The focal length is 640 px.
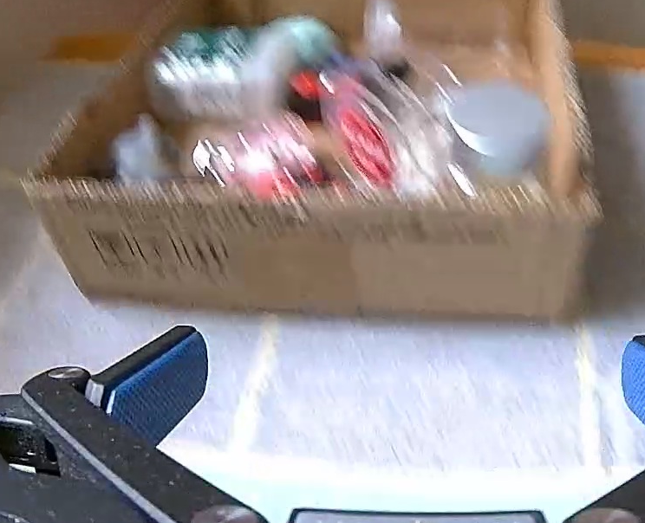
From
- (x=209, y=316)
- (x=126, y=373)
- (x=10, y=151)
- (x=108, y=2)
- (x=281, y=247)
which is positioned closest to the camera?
(x=126, y=373)

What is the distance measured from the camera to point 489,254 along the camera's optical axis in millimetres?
252

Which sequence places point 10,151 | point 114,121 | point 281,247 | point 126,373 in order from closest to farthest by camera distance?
1. point 126,373
2. point 281,247
3. point 114,121
4. point 10,151

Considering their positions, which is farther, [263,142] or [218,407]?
[263,142]

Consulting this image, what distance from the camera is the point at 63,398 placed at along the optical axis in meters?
0.09

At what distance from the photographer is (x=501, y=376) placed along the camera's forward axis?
27.2cm

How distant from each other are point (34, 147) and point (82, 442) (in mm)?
393

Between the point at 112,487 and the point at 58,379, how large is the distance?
1.13 inches

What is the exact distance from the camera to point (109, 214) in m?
0.27

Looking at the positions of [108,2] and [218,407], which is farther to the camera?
[108,2]

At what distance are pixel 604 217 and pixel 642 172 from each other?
51 mm

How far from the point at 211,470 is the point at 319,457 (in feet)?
0.15

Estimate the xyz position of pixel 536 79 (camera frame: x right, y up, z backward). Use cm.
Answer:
(13.9, 11.9, -39.6)

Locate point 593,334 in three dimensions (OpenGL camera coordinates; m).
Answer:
(0.124, -0.036, -0.280)

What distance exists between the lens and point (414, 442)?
0.846 ft

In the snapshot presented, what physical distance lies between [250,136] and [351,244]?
112mm

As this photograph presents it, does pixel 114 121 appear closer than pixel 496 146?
No

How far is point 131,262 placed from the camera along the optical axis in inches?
11.56

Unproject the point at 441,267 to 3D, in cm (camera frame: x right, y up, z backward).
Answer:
(4.9, -0.3, -26.2)

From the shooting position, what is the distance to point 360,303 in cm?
28.8

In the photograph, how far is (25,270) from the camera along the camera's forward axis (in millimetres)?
343

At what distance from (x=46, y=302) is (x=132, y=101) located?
0.404 feet

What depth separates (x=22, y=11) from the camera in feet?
1.81
